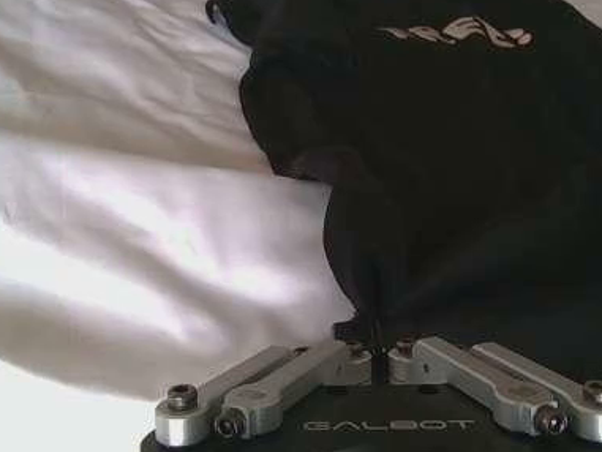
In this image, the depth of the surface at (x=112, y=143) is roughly 34 centimetres.
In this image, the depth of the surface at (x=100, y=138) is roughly 34 centimetres.
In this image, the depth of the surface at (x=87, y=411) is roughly 22 centimetres.
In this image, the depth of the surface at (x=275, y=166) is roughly 36 centimetres.
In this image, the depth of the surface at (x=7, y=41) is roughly 41 centimetres.
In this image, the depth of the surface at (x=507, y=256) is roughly 30 centimetres.
